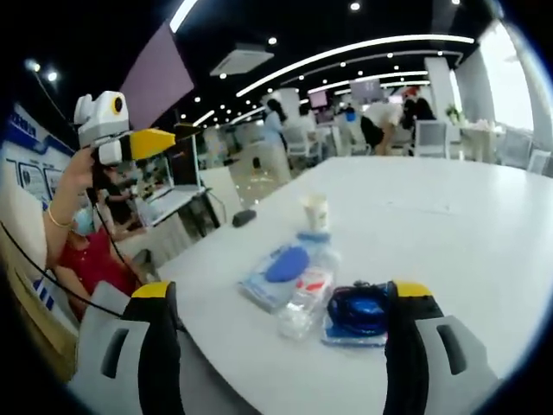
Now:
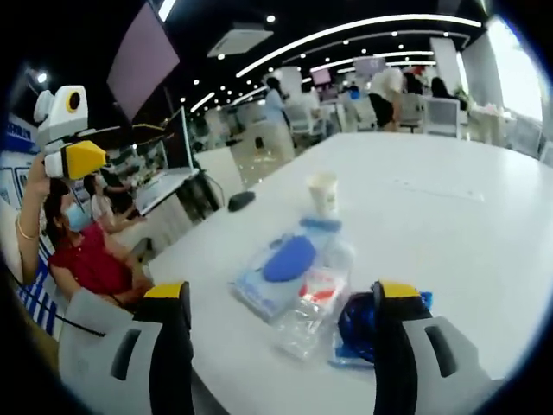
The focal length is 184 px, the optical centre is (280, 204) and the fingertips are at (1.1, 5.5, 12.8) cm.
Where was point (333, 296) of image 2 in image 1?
[323, 287]
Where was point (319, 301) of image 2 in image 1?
[312, 290]
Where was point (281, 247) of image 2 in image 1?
[279, 256]
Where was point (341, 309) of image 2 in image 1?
[330, 297]
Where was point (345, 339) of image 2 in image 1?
[334, 320]
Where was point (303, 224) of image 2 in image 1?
[299, 237]
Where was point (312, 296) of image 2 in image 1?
[306, 287]
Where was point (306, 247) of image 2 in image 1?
[301, 255]
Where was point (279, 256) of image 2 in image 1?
[278, 262]
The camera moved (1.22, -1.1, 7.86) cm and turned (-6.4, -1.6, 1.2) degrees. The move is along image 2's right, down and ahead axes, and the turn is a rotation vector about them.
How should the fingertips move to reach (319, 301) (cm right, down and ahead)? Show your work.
Match in image 1: (312, 290)
Lens distortion: large, but it has little effect on this depth
Corrected for the turn = (312, 290) rotated by (6.4, 1.6, -1.2) degrees = (317, 266)
Parallax in y = 266 - 301 = -35 px
Pixels from centre = 266 - 204 = 62 px
Depth = (focal length * move down - pixels from centre * move ahead) / parallax = (184 * (-1.1) - 62 * 7.86) / (-35) = (-202.4 - 487.32) / (-35) = -689.72 / (-35) = 19.7 cm
Right of the camera ≈ 4.8 cm
Down from the camera ≈ 11.8 cm
Offset = (right, down, depth) - fingertips = (4.8, 11.8, 19.7) - (1.1, 5.5, 12.8) = (3.7, 6.3, 6.9) cm
Between the fingers? no
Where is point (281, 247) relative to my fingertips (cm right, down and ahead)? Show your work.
Match in image 1: (279, 256)
Lens distortion: too large to triangulate
Estimated depth ≈ 34.8 cm
Right of the camera ≈ 0.2 cm
Down from the camera ≈ 8.4 cm
Offset = (right, down, depth) - fingertips = (0.2, 8.4, 34.8) - (1.1, 5.5, 12.8) = (-0.9, 2.9, 22.0) cm
Between the fingers? no
